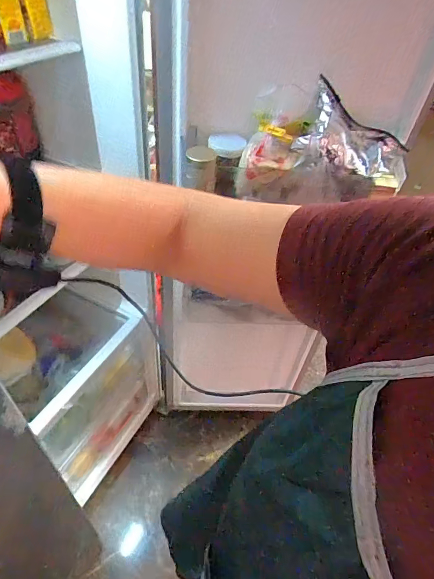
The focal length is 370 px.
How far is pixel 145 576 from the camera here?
1.159m

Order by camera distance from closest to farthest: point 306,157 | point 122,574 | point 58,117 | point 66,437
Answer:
1. point 306,157
2. point 58,117
3. point 66,437
4. point 122,574

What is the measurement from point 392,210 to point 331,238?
48 mm

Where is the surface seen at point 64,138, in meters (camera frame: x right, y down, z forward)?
(-0.333, -0.331, 0.803)

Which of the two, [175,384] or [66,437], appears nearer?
[66,437]

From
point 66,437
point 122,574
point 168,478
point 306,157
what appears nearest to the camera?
point 306,157

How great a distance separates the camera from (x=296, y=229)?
290 mm

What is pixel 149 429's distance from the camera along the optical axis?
4.894ft

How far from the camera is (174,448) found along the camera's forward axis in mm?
1463

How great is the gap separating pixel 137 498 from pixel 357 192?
1.227 m

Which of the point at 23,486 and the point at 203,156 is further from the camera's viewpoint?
the point at 23,486

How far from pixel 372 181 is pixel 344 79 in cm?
19.3

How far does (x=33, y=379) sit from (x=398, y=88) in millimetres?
1127

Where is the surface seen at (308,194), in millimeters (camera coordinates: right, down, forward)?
(172, -180, 695)

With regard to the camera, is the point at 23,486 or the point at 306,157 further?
the point at 23,486

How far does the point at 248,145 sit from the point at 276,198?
0.109 meters

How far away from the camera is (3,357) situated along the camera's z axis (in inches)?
36.63

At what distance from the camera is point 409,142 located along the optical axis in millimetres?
714

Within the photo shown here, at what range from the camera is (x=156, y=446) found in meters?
1.454

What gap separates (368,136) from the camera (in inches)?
27.51

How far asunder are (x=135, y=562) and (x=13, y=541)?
14.77 inches

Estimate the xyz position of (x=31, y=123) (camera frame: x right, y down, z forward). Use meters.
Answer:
(-0.380, -0.340, 0.753)

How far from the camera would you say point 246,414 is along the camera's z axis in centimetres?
156.7
